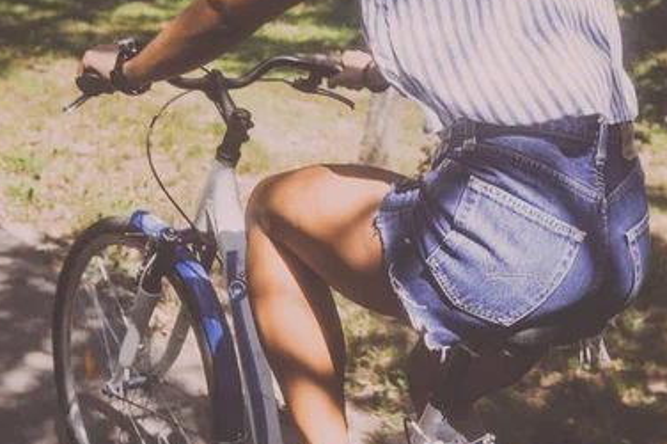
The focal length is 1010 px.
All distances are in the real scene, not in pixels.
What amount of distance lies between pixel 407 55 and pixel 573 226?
44 cm

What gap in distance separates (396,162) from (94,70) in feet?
15.2

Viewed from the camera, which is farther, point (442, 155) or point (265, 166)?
point (265, 166)

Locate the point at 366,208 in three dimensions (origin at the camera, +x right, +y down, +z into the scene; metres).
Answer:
(0.07, -0.03, 2.06)

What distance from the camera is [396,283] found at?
1969mm

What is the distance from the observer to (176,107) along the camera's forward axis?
7.76 m

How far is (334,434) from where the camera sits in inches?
92.2

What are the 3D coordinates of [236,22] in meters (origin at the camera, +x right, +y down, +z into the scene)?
(-0.20, -0.41, 2.05)

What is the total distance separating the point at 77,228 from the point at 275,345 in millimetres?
3318

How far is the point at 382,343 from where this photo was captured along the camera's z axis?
4.58 m

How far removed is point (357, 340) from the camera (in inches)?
181

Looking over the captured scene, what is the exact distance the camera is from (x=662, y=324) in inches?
198

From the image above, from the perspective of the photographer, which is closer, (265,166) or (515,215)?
(515,215)

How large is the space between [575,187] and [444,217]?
9.6 inches

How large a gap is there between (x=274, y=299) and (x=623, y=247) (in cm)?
80

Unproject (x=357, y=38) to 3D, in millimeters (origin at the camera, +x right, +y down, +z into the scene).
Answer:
(260, -1988, 10879)

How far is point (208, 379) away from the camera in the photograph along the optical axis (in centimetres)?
270

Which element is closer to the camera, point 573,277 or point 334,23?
point 573,277

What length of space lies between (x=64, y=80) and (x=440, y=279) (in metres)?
7.06

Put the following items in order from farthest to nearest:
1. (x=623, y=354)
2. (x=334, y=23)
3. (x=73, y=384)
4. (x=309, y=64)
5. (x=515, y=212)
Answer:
1. (x=334, y=23)
2. (x=623, y=354)
3. (x=73, y=384)
4. (x=309, y=64)
5. (x=515, y=212)

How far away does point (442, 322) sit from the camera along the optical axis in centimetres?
194

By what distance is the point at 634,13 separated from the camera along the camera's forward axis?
12.0 m

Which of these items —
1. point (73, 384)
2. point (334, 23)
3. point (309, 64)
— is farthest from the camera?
point (334, 23)
